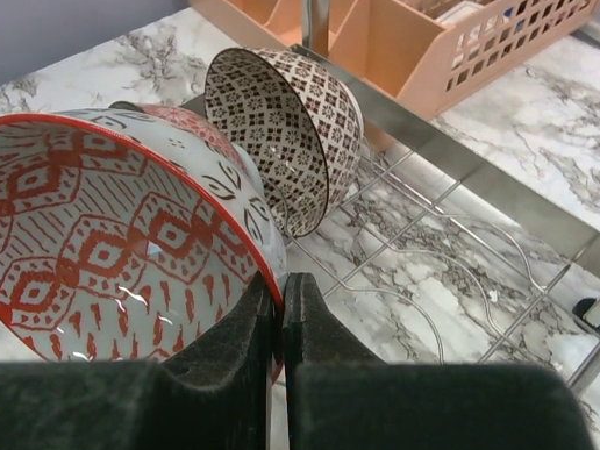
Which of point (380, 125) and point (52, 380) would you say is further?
point (380, 125)

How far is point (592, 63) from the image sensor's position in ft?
1.45

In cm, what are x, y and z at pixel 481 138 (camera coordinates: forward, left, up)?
(38.7, -15.5, 7.3)

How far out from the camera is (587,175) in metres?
0.36

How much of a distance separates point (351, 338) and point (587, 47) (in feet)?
1.66

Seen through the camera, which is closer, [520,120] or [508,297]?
[508,297]

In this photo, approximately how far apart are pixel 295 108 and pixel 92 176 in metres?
0.16

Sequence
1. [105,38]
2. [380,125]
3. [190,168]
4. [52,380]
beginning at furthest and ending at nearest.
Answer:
[105,38]
[380,125]
[190,168]
[52,380]

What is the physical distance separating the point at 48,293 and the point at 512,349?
0.838 ft

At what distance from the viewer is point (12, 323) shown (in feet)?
0.53

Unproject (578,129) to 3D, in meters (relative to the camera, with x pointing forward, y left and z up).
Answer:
(0.389, -0.240, 0.082)

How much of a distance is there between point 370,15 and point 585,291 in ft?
0.88

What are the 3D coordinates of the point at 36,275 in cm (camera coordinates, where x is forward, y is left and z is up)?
(16.5, 9.5, -1.8)

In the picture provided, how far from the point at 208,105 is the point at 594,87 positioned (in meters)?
0.36

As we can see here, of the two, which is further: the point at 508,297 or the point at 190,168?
the point at 508,297

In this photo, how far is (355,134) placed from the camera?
247mm

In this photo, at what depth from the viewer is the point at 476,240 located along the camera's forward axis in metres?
0.33

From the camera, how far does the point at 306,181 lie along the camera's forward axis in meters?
0.30

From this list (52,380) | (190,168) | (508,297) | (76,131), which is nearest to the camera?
(52,380)

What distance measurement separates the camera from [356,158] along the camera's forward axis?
0.25 m

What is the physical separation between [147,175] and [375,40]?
0.991ft

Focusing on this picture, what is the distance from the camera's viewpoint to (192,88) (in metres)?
0.44

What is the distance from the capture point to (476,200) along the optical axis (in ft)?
1.14
